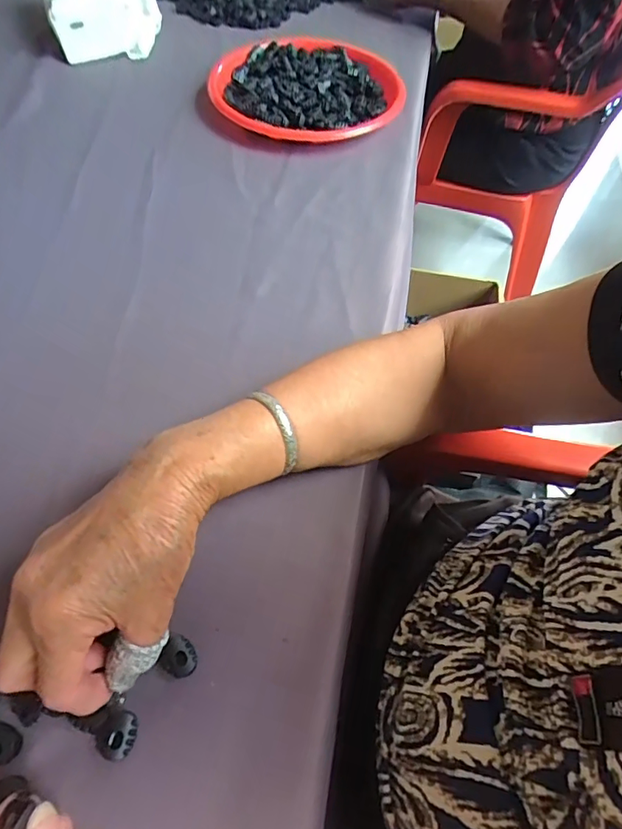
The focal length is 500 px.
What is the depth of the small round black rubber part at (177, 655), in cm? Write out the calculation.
Opposite edges: (187, 638), (169, 675)
Actual span ~ 2.3 cm
Span in the image = sqrt((187 - 169)**2 + (675 - 638)**2) = 41 px
Distance = focal length * actual span / span in the image = 500 * 2.3 / 41 = 28.0 cm
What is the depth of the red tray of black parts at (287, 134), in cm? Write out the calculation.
Opposite edges: (207, 78), (406, 100)
Actual span ~ 23.2 cm
Span in the image = sqrt((406 - 207)**2 + (100 - 78)**2) = 200 px
Distance = focal length * actual span / span in the image = 500 * 23.2 / 200 = 58.0 cm
